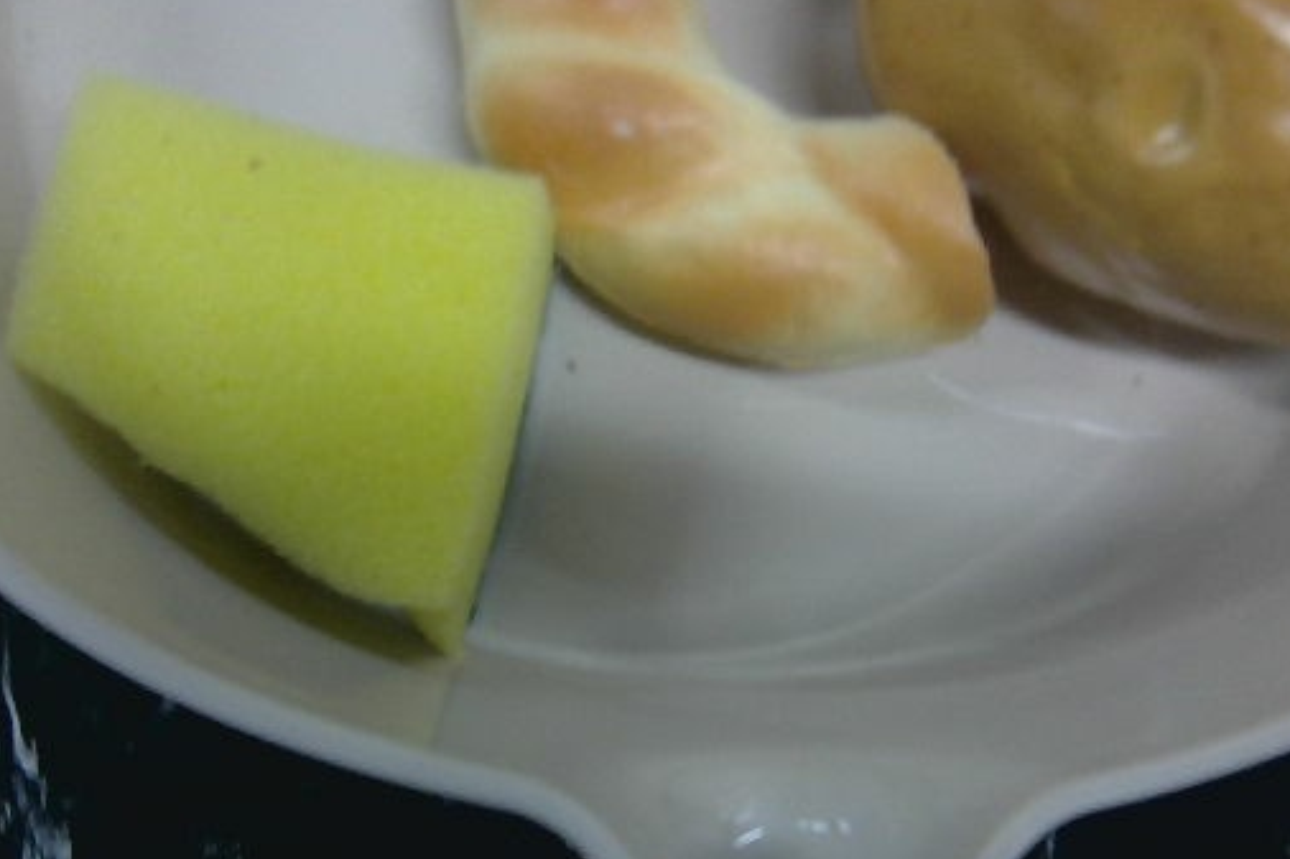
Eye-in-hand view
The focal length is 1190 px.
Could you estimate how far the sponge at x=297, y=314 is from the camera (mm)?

139 millimeters, roughly.

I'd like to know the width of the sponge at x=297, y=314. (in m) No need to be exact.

I'd estimate 0.06 meters.

